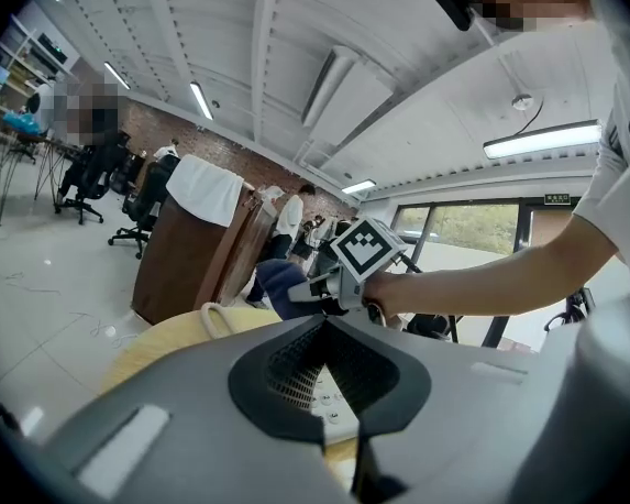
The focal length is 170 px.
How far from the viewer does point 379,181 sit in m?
3.41

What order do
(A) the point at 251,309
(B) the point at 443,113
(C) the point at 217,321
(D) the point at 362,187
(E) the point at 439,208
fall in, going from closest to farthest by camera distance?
(C) the point at 217,321 → (A) the point at 251,309 → (B) the point at 443,113 → (E) the point at 439,208 → (D) the point at 362,187

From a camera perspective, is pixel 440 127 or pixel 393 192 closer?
pixel 440 127

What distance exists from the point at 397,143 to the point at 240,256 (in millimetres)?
2652

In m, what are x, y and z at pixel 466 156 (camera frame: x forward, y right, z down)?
(1.547, 2.095, -1.272)

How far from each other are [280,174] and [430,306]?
4.35 m

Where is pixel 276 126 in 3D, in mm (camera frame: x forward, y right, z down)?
(2828, -823, -2587)

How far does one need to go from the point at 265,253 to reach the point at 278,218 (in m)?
0.44

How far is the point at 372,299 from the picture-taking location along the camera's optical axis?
21.8 cm

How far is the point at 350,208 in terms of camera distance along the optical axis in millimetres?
4582

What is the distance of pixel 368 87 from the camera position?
113.2cm

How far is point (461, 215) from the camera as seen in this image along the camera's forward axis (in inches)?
84.79

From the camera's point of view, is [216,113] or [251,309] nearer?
[251,309]

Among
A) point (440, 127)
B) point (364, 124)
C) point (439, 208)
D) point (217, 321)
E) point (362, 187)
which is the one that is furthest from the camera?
point (362, 187)

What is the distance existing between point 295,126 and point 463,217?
3.45 metres

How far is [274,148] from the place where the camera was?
3.66 meters

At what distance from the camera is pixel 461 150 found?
1508 millimetres

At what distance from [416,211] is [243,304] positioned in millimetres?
3492

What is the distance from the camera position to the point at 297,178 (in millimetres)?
4032

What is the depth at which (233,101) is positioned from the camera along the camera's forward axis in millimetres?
2337

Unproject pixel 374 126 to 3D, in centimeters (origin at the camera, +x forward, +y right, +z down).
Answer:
(177.0, 79.0, -167.5)

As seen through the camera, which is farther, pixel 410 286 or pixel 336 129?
pixel 336 129

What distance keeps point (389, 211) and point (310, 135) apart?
95.17 inches
